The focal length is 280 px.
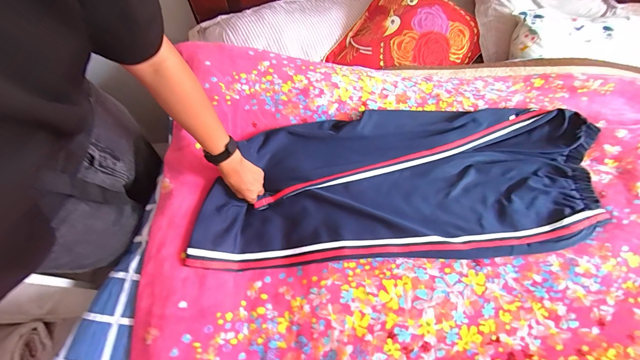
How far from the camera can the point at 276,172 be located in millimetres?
687

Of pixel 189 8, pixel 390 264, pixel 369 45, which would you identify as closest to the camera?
pixel 390 264

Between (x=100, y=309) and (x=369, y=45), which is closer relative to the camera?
(x=100, y=309)

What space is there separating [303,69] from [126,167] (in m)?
0.501

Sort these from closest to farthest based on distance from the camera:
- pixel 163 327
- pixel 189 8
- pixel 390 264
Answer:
pixel 163 327, pixel 390 264, pixel 189 8

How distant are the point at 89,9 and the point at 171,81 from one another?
0.497 ft

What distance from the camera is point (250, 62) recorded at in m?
0.764

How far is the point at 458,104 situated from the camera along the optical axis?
2.595 ft

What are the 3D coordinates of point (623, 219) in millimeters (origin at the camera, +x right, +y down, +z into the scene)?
(700, 92, 637)

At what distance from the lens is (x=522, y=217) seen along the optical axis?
647 millimetres

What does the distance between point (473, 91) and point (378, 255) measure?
586 millimetres

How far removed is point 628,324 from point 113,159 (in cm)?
103.3

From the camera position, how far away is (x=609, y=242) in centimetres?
61.3

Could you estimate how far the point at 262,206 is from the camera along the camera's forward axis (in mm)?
658

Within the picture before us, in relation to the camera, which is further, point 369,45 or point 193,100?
point 369,45

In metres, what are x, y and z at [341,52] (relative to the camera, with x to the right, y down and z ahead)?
(0.072, -0.429, 0.930)

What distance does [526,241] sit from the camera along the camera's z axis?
0.610 metres

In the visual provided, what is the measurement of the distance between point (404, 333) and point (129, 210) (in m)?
0.607

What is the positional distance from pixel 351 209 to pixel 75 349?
57.7 centimetres

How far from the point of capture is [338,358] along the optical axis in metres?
0.515

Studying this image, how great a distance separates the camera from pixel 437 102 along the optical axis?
2.609ft

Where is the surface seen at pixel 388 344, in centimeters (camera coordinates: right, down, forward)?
(12.9, 31.1, 52.3)

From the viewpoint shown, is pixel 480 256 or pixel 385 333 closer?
pixel 385 333
